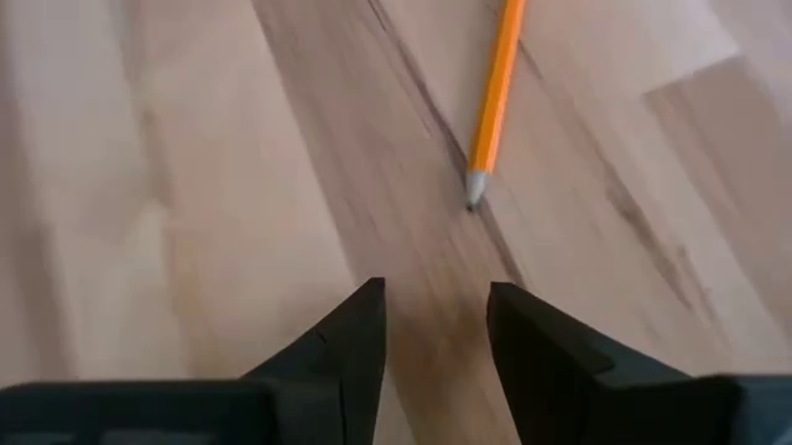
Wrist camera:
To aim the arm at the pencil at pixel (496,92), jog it 1.6cm to the right and 5.1cm up.
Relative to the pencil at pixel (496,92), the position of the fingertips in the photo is lower.
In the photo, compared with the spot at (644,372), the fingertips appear higher.
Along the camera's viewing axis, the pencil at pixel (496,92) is 11.6cm out.
